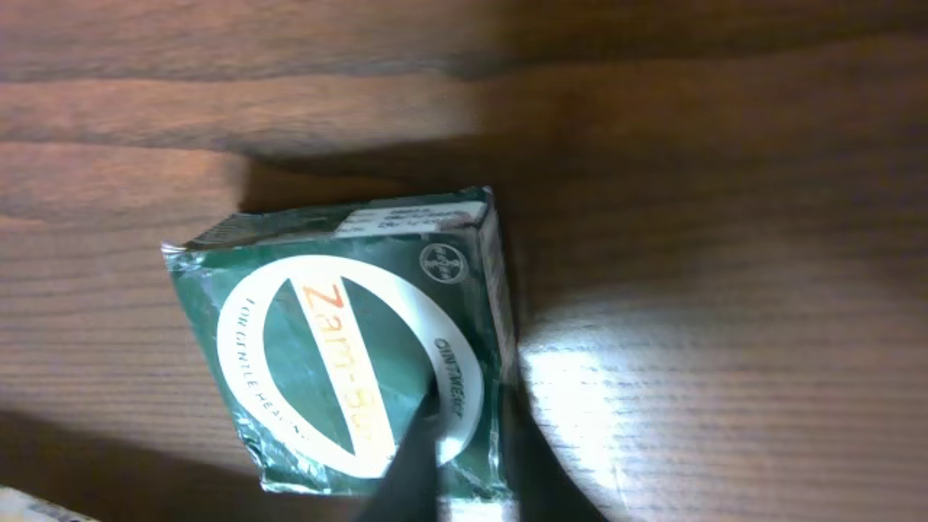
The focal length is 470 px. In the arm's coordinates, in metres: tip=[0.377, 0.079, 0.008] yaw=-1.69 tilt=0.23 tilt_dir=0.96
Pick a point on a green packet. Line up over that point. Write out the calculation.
Green packet: pixel (345, 296)
Going straight down, the gripper lands at: (458, 431)
Offset right in the image ≈ -0.021 m
Offset up in the image ≈ 0.030 m
Image right, in the arm's axes = (cos(yaw), sin(yaw)) = (cos(-1.69), sin(-1.69)) = (-0.119, -0.993)
Image up, in the arm's axes = (-sin(yaw), cos(yaw)) = (0.993, -0.119)
Move = offset right × image right + offset up × image up = -0.021 × (-0.119, -0.993) + 0.030 × (0.993, -0.119) = (0.032, 0.017) m
Goal = tip + move = (0.377, 0.079) + (0.032, 0.017) = (0.409, 0.096) m
Distance to move = √(0.032² + 0.017²) = 0.036 m
Lined up to begin with (within 0.02 m)? 0.036 ≥ 0.02, so no
